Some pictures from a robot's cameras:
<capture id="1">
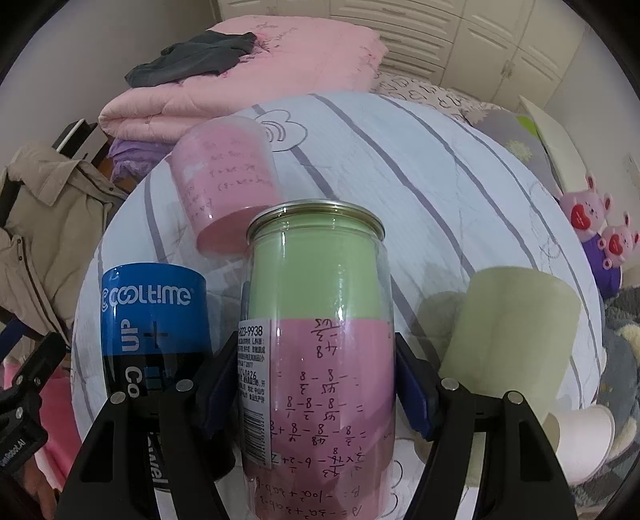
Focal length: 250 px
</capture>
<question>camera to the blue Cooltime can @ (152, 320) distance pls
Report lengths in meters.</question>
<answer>Somewhere near 0.089m.</answer>
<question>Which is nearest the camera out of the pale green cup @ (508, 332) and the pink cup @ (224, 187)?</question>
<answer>The pale green cup is closer to the camera.</answer>
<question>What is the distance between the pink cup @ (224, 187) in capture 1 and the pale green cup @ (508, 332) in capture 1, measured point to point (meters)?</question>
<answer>It's about 0.148m.</answer>
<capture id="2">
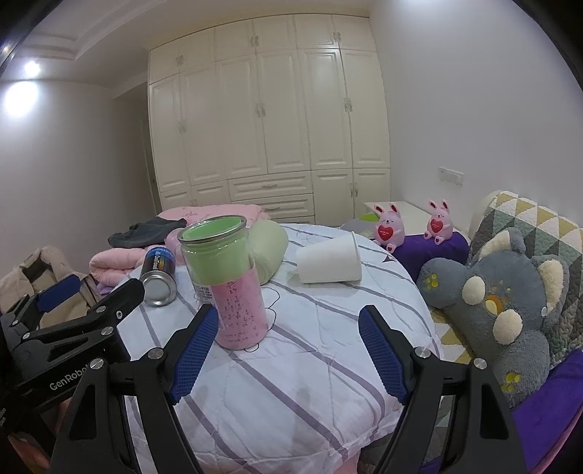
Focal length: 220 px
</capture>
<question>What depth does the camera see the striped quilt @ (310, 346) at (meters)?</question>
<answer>About 0.217m.</answer>
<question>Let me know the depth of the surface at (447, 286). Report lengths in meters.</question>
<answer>I'd say 0.590m.</answer>
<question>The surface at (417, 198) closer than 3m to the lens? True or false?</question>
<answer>true</answer>
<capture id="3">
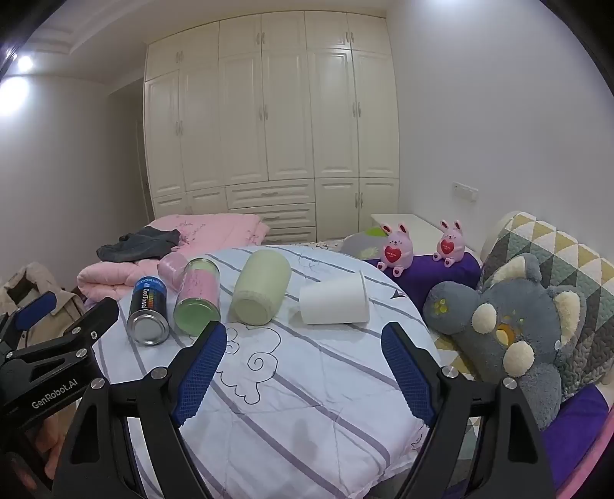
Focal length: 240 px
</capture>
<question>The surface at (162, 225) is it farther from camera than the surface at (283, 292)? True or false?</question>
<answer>true</answer>
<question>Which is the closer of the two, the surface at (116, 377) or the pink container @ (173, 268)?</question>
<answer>The closer one is the surface at (116, 377).</answer>
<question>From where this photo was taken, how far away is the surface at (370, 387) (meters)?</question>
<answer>The surface at (370, 387) sits about 0.216m away.</answer>
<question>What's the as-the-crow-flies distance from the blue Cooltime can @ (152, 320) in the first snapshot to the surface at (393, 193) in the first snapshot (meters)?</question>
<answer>They're about 0.169m apart.</answer>
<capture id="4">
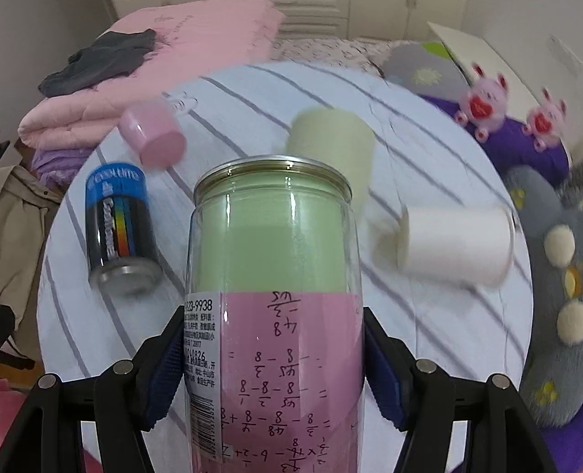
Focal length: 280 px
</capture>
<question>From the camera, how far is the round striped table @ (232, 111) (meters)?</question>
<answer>Roughly 0.317m.</answer>
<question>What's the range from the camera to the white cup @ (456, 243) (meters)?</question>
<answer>0.176m from the camera.</answer>
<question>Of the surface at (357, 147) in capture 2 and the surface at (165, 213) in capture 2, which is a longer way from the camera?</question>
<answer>The surface at (357, 147) in capture 2 sits farther back.</answer>
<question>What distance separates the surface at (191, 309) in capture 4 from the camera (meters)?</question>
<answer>That's 0.087m.</answer>
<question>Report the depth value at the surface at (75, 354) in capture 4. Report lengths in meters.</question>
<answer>Close to 0.187m.</answer>
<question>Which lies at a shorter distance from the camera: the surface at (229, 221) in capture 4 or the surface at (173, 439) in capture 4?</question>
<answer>Pretty sure it's the surface at (229, 221) in capture 4.</answer>
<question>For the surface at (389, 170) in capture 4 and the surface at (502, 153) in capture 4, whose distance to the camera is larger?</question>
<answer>The surface at (502, 153) in capture 4, it's more distant.</answer>
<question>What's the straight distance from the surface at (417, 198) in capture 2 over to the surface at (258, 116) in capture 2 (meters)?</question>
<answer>Somewhere around 1.526m.</answer>
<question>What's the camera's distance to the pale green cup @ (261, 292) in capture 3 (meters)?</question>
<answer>That's 0.309m.</answer>
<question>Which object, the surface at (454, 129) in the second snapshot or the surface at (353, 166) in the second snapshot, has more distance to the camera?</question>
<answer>It would be the surface at (353, 166) in the second snapshot.</answer>
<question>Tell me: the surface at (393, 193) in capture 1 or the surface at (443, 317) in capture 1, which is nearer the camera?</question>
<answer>The surface at (443, 317) in capture 1 is the nearer one.</answer>
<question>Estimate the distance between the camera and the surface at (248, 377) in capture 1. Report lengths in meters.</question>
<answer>That's 0.082m.</answer>
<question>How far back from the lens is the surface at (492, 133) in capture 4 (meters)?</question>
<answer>Looks like 0.494m.</answer>
